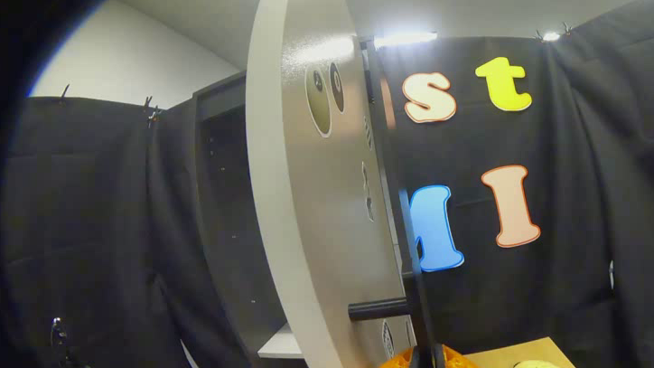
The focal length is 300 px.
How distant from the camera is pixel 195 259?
0.889 m

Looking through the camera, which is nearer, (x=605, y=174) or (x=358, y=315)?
(x=358, y=315)

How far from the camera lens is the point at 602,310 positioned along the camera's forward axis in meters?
0.546

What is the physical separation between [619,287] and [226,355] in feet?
4.370

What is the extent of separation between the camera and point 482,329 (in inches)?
31.44

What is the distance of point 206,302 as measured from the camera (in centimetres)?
85.3

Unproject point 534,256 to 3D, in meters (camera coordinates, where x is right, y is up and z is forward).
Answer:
(0.705, -0.272, 0.780)

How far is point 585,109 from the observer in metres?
0.675

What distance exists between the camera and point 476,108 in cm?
94.4

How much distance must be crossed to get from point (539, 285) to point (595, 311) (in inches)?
10.02

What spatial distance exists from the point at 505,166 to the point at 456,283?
50.4 centimetres

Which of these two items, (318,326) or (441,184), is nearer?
(318,326)

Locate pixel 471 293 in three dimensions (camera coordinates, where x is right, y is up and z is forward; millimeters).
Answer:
(480, -426, 835)

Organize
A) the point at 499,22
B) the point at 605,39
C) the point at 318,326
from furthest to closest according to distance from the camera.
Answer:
the point at 499,22, the point at 605,39, the point at 318,326

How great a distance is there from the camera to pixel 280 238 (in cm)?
9.9

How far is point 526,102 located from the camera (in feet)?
2.886

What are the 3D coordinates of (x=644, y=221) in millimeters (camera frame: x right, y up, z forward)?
(853, -75, 429)

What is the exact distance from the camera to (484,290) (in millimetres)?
821

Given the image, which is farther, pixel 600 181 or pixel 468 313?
pixel 468 313

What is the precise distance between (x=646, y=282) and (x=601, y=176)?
0.420m

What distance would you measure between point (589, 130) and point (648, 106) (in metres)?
0.258

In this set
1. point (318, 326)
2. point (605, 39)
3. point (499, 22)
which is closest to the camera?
point (318, 326)

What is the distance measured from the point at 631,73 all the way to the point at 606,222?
1.937 feet
